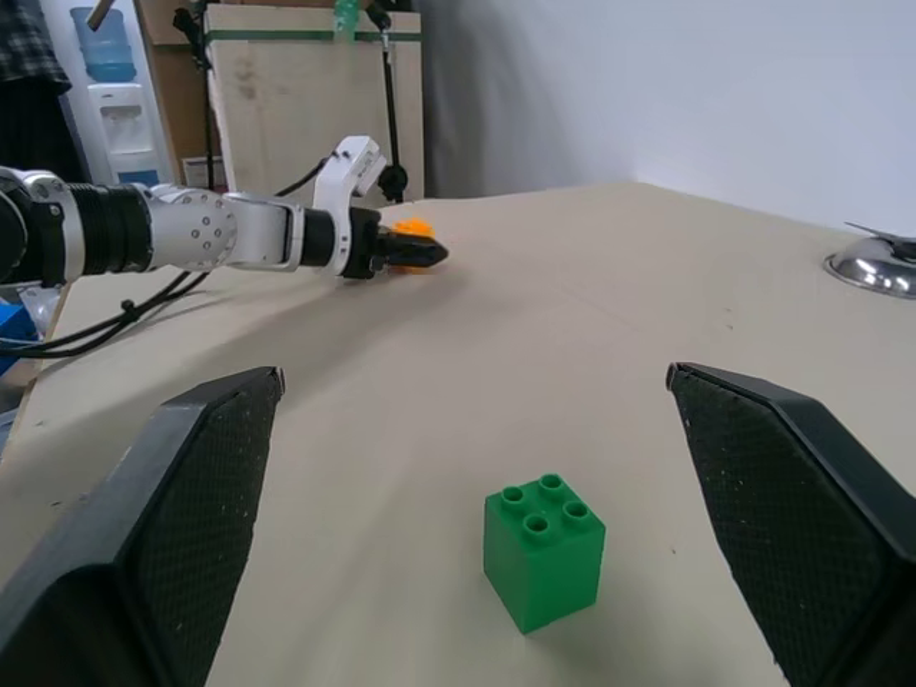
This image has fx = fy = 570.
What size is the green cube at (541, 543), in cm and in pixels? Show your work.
Real size ≈ 4.8 cm
Endpoints: (515, 486), (573, 613)
Apparent size = √((573 − 515)² + (613 − 486)²) = 140 px
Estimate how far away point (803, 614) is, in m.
0.07
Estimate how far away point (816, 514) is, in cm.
6.4
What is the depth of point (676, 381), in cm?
10.4
